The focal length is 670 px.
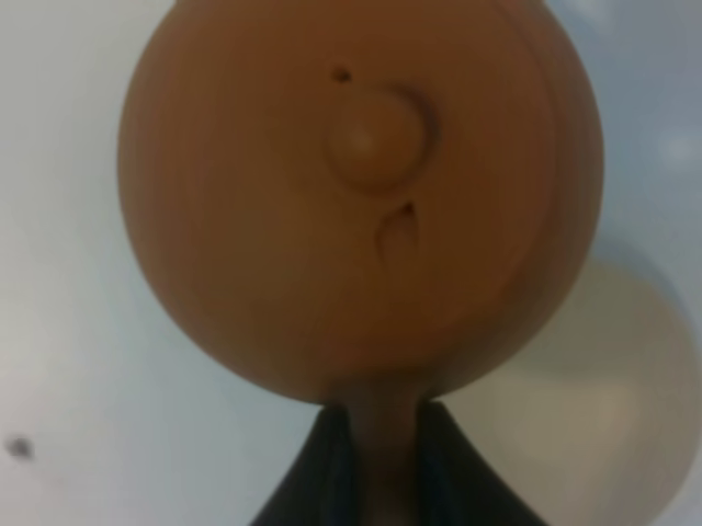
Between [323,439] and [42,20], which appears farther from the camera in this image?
[42,20]

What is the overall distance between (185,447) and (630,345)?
16.2 cm

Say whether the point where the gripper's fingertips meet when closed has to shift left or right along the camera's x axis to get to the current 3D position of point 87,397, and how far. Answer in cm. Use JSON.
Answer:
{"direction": "left", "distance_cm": 9.2}

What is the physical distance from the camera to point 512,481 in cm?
24.5

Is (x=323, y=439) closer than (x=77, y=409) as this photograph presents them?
Yes

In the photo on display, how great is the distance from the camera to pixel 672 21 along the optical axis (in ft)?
0.720

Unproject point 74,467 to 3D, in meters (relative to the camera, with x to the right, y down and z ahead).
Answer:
(-0.096, 0.070, 0.232)

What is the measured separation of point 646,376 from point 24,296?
0.709 ft

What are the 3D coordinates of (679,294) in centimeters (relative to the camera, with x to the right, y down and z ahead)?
(11.9, 1.1, 24.6)

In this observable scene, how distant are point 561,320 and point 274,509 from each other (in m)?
0.175

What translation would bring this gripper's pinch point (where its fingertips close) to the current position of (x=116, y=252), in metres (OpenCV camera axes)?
(-0.079, -0.034, 0.098)

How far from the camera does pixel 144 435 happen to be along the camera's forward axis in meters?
0.233

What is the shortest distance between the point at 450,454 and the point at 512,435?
0.156 meters

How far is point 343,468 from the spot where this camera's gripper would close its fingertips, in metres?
0.027

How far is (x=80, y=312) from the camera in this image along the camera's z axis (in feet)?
0.726

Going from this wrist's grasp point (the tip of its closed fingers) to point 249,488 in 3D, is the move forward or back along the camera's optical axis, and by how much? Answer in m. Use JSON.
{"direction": "forward", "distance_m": 0.120}

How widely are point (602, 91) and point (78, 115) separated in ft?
0.559

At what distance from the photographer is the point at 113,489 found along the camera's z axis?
0.235 metres

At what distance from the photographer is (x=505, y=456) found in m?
0.242

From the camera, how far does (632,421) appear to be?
0.245 metres

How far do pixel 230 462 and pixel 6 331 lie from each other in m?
0.087

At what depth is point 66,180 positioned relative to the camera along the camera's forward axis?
0.687ft

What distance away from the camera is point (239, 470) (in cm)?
23.8

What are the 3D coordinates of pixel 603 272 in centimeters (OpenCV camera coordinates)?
(8.9, 0.3, 24.0)

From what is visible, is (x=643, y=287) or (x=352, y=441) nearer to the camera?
(x=352, y=441)
